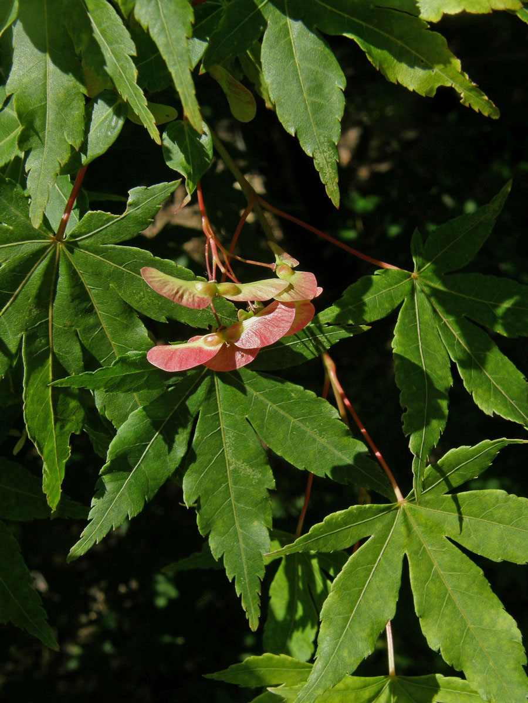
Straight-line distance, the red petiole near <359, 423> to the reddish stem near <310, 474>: 1.8cm.
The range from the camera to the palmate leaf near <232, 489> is 18.9cm.
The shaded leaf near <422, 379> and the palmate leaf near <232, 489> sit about 4.5cm from each other.
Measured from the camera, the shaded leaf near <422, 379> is 19.3cm away.
